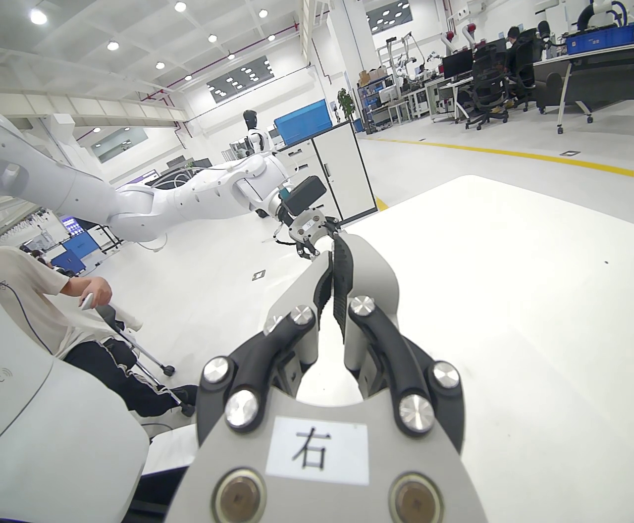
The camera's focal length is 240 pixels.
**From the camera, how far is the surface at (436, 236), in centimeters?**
45.7 centimeters

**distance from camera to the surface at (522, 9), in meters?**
3.891 meters

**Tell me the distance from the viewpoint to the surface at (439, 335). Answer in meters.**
0.290 meters

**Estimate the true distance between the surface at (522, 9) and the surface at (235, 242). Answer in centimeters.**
677.9 centimeters

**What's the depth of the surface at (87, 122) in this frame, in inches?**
172.8 inches

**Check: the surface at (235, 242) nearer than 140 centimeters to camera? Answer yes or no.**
no

